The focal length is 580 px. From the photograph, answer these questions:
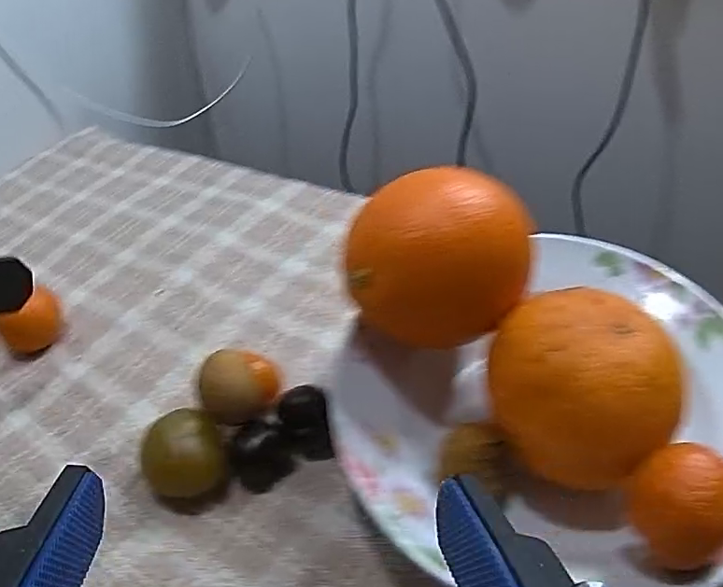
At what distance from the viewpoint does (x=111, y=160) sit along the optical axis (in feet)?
1.393

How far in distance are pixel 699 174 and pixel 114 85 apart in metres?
0.546

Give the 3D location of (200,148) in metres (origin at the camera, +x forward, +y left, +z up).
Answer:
(0.656, 0.189, 0.176)

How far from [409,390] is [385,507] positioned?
2.41 inches

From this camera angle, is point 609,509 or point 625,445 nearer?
point 625,445

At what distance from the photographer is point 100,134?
46.3 centimetres

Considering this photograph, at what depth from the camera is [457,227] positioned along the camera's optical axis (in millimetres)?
185

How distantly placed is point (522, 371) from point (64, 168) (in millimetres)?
406

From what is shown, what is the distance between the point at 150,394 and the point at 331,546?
109 millimetres

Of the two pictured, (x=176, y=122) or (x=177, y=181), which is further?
(x=176, y=122)

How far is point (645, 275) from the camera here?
9.65 inches

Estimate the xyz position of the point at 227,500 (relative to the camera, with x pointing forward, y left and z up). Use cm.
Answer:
(20.0, 4.9, -7.7)

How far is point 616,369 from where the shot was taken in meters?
0.162

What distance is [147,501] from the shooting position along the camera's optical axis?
0.649 ft

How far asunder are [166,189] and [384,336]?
0.756 ft

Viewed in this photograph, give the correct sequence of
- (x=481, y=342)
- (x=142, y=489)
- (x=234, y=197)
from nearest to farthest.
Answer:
(x=142, y=489)
(x=481, y=342)
(x=234, y=197)

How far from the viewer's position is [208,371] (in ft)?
0.669

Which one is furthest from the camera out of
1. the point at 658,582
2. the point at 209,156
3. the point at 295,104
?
the point at 209,156

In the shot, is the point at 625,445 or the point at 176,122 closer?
the point at 625,445

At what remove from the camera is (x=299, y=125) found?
0.587 m

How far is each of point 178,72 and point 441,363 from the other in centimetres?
50.9

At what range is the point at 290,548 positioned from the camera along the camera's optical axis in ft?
0.610

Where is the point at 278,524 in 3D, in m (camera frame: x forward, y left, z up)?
(0.193, 0.028, -0.083)
